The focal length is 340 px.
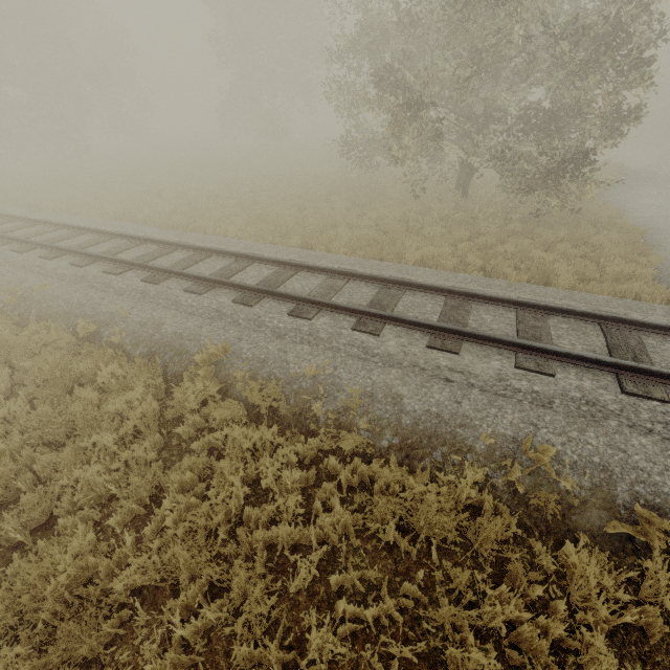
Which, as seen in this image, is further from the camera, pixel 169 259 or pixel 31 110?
pixel 31 110

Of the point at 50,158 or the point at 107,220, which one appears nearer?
the point at 107,220

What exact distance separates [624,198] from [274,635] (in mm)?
23026

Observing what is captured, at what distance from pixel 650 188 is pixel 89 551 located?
27.7 metres

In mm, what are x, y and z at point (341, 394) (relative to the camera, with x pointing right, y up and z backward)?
(106, -919, -5207)

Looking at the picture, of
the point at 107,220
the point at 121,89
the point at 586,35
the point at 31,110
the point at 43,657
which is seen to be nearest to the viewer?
the point at 43,657

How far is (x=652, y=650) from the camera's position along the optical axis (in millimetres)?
3092

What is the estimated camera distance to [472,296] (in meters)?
7.04

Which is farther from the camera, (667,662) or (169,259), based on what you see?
(169,259)

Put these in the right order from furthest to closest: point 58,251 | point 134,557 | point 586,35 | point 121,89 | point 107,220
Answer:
point 121,89
point 107,220
point 58,251
point 586,35
point 134,557

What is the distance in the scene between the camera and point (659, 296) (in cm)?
741

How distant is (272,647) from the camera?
2.86 metres

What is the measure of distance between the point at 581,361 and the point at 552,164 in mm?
8986

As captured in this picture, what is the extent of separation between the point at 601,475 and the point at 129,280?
32.3 ft

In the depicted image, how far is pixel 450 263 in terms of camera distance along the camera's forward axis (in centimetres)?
921

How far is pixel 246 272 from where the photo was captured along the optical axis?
8.56 m

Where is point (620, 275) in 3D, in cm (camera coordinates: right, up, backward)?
(753, 156, -884)

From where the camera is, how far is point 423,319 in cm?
611

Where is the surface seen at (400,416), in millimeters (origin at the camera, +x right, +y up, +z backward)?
(945, -1172, -4840)

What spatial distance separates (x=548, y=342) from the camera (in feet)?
18.9

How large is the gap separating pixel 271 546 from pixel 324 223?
11402mm

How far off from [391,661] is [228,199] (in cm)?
1742

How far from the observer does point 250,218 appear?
45.0 feet
